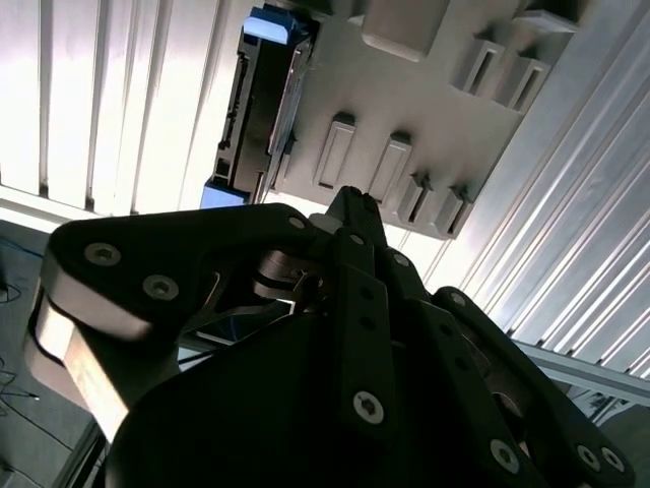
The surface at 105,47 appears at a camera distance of 30 centimeters.
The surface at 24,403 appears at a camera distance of 169 centimeters.
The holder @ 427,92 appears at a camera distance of 30 centimeters.
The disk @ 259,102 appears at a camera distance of 17 centimeters.
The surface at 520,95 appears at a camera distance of 29 centimeters.
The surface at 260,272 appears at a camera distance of 11 centimeters.
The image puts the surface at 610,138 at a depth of 32 centimeters.
